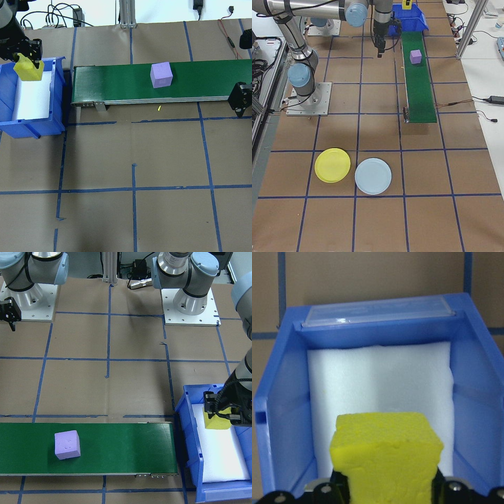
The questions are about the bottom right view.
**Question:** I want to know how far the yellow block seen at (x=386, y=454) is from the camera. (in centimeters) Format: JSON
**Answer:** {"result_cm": 13.7}

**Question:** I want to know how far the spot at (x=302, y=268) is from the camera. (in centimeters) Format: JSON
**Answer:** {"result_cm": 31.4}

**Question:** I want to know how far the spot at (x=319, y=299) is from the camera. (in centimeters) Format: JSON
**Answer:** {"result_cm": 31.7}

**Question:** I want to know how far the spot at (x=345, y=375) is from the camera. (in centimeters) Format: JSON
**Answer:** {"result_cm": 29.2}

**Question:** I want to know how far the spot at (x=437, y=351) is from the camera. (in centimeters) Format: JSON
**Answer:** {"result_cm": 29.0}

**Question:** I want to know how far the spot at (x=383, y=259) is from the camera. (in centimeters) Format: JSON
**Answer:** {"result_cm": 31.3}

